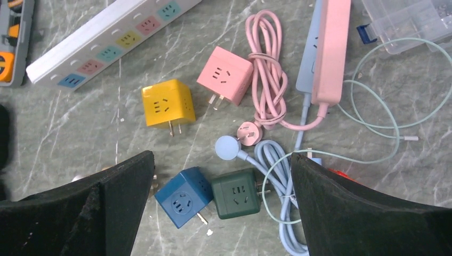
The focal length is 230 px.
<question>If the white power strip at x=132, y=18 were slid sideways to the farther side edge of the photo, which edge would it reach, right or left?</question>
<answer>Right</answer>
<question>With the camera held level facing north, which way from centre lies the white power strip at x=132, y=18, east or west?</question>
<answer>West</answer>
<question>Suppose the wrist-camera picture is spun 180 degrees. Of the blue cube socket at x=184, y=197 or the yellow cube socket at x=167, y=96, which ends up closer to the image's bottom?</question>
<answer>The yellow cube socket</answer>
